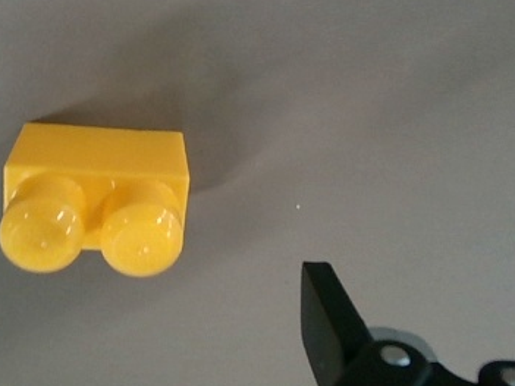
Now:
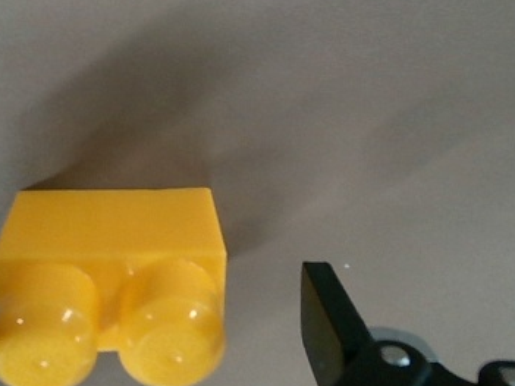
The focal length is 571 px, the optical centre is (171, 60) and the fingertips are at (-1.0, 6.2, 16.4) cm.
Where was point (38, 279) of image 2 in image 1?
[41, 185]
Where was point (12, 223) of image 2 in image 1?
[23, 145]
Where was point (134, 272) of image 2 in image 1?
[116, 186]
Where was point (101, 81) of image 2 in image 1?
[106, 38]
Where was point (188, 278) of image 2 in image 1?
[158, 192]
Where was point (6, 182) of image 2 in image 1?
[21, 115]
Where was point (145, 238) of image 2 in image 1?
[126, 163]
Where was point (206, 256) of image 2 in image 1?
[173, 179]
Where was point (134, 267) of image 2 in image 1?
[116, 182]
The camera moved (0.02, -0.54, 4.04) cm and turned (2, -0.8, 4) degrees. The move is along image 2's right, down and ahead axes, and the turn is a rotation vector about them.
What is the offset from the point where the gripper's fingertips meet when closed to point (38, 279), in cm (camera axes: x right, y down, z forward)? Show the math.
Same point in image 1: (41, 185)
Lens distortion: small
Without the rotation = (41, 185) rotated by (-2, 0.8, -4) degrees = (58, 214)
Shift in y = 214 − 279 = -65 px
Pixels from centre = 214 − 60 = 154 px
Depth = (focal length × move down − pixels from centre × move ahead) / shift = (571 × (-0.54) − 154 × 4.04) / (-65) = (-308.34 − 622.16) / (-65) = -930.5 / (-65) = 14.3 cm
Right of the camera = (x − centre x) × depth / focal length = (38 − 171) × 14.3 / 571 = -3.3 cm
Down from the camera = (y − centre y) × depth / focal length = (279 − 60) × 14.3 / 571 = 5.5 cm
Offset = (right, down, depth) − fingertips = (-3.3, 5.5, 14.3) − (-1.0, 6.2, 16.4) = (-2.3, -0.7, -2.1) cm
Would the fingertips close on that exact spot? maybe
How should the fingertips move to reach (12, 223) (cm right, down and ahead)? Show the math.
Same point in image 1: (23, 145)
Lens distortion: small
Without the rotation = (23, 145) rotated by (-2, 0.8, -4) degrees = (38, 175)
Shift in y = 175 − 223 = -48 px
Pixels from centre = 175 − 60 = 115 px
Depth = (focal length × move down − pixels from centre × move ahead) / shift = (571 × (-0.54) − 115 × 4.04) / (-48) = (-308.34 − 464.6) / (-48) = -772.94 / (-48) = 16.1 cm
Right of the camera = (x − centre x) × depth / focal length = (12 − 171) × 16.1 / 571 = -4.5 cm
Down from the camera = (y − centre y) × depth / focal length = (223 − 60) × 16.1 / 571 = 4.6 cm
Offset = (right, down, depth) − fingertips = (-4.5, 4.6, 16.1) − (-1.0, 6.2, 16.4) = (-3.5, -1.6, -0.3) cm
Would the fingertips close on that exact spot? maybe
